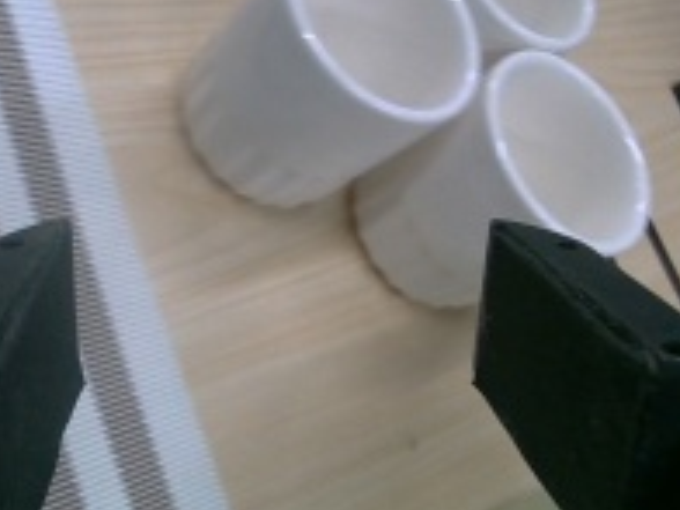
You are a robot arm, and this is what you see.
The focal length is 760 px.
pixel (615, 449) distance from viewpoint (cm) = 8
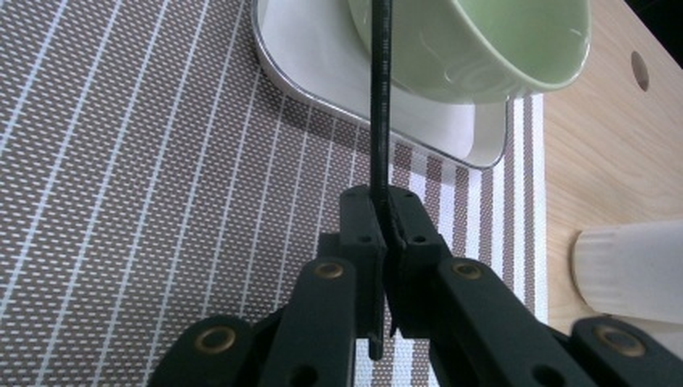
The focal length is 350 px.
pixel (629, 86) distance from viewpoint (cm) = 38
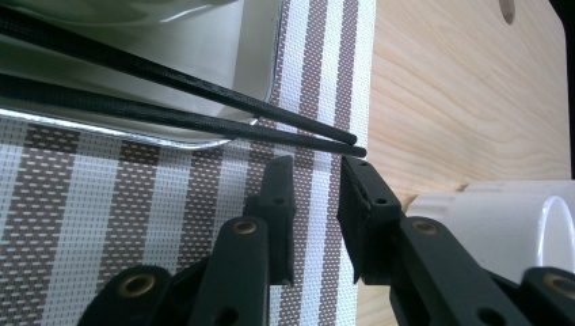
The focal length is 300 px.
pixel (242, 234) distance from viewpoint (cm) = 7
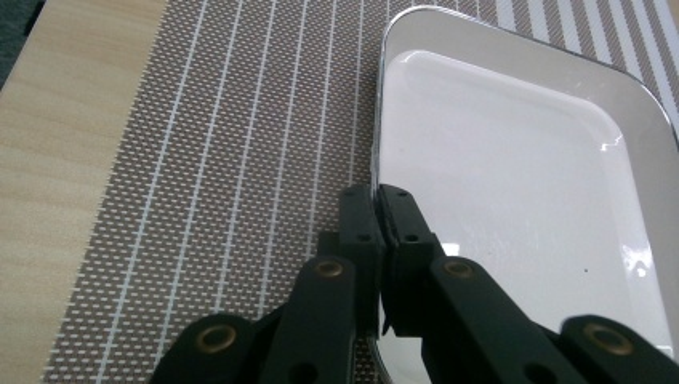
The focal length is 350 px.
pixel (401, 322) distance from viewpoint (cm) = 8
